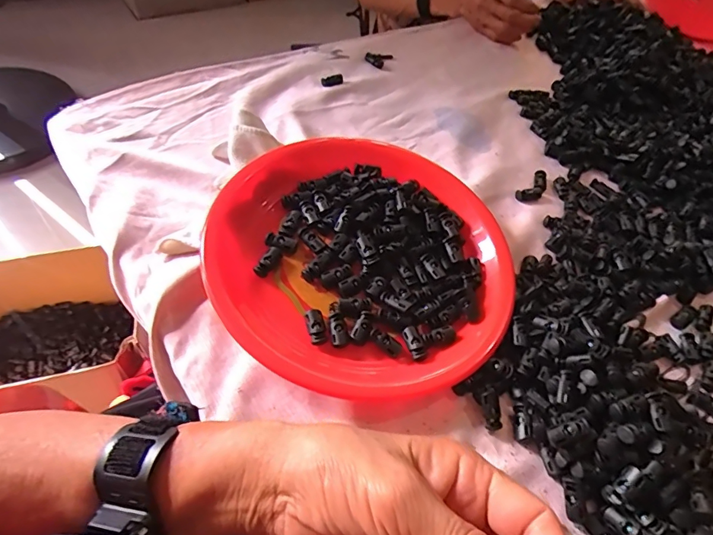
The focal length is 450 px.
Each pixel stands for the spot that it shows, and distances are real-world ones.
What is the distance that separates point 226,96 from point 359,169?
207mm

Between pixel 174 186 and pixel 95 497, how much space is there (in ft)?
0.95

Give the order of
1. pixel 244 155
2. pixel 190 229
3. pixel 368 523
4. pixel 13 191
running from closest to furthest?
pixel 368 523
pixel 190 229
pixel 244 155
pixel 13 191

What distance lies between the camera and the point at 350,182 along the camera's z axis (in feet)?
1.40

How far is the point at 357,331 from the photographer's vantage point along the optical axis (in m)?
0.35

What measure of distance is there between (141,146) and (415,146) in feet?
0.96

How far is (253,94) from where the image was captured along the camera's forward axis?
0.54m

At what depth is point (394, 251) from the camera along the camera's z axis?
396 mm

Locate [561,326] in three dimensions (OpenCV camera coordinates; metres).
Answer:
(0.162, 0.047, 0.357)

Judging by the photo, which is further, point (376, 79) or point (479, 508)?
point (376, 79)

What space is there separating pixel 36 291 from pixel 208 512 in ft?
2.47

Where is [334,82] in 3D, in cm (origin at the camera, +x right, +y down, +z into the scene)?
(-2.7, -23.0, 55.8)

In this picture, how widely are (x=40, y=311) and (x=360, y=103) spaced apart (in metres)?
0.69

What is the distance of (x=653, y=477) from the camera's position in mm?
295

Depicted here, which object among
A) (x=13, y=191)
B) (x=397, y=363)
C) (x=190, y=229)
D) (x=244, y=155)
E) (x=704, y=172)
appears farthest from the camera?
(x=13, y=191)

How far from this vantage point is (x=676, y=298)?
0.42 m

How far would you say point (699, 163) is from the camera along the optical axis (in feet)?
1.67

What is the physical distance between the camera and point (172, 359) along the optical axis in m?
0.34

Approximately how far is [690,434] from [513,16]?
56.3 centimetres

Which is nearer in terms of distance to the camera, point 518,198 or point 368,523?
point 368,523

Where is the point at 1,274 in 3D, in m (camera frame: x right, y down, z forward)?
(-0.589, 0.011, 0.747)

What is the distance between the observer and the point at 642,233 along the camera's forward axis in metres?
0.44

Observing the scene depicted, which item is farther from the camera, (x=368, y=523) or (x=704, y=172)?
(x=704, y=172)
